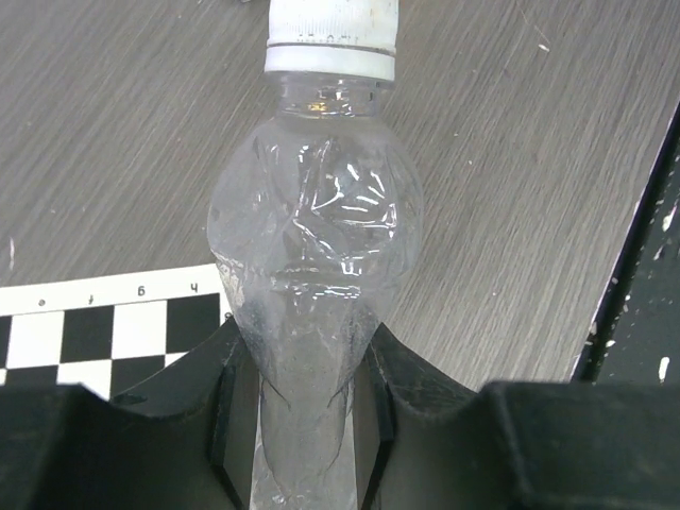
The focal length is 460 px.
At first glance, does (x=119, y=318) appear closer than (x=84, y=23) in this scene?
Yes

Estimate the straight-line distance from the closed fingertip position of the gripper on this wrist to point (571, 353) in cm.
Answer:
20.0

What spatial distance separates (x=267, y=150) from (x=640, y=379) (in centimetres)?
26.9

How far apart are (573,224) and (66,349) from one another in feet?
1.123

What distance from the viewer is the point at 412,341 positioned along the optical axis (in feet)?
0.935

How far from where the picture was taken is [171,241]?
1.036 feet

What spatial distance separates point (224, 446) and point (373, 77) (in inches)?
3.07

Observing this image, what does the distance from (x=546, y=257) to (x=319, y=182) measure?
241mm

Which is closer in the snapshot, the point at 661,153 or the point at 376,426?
the point at 376,426

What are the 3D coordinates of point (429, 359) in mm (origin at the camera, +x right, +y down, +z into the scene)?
(54, 63, 281)

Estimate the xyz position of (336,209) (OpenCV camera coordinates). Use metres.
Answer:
(-0.001, -0.009, 0.096)

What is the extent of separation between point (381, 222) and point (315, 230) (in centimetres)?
1.4

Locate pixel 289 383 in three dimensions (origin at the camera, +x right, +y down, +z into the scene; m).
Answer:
(-0.011, 0.027, 0.095)

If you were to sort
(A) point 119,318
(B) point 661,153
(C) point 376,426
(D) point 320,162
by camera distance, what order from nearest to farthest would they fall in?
(C) point 376,426
(D) point 320,162
(A) point 119,318
(B) point 661,153

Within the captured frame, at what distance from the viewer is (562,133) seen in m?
0.324

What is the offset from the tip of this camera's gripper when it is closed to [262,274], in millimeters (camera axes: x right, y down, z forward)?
(-4, -15, -53)

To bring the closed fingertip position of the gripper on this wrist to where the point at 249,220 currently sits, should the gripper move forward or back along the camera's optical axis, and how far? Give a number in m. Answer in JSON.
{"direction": "back", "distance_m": 0.049}

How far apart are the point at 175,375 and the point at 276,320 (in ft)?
0.073

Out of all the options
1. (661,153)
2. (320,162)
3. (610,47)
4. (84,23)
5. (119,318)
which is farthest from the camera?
(84,23)

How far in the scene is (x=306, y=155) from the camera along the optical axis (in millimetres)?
98

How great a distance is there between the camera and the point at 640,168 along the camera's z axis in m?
0.312

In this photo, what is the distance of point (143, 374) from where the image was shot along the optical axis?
28.6cm

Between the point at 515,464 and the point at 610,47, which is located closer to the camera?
the point at 515,464

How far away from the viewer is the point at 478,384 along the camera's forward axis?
10.83 inches

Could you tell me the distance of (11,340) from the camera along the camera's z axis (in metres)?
0.298

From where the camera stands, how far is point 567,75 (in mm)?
338

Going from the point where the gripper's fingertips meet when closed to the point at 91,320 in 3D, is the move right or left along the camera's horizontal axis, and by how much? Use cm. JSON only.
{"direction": "left", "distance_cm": 15.6}
